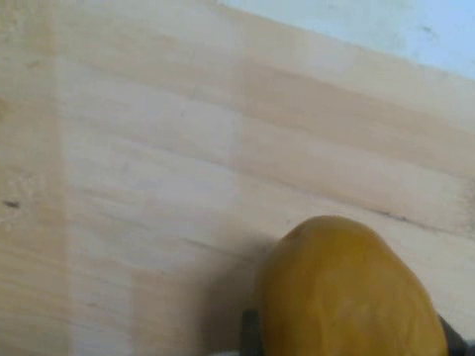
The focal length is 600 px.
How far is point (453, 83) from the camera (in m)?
0.241
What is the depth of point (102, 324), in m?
0.201
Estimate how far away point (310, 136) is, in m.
0.228
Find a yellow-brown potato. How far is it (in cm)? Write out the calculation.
Pixel: (352, 335)
Endpoints: (263, 339), (436, 312)
Apparent span = sqrt((436 - 263)^2 + (339 - 312)^2) = 175 px
Physical span ≈ 4.3 cm
Depth = focal length * physical span / apparent span = 600 * 4.3 / 175 = 14.7 cm
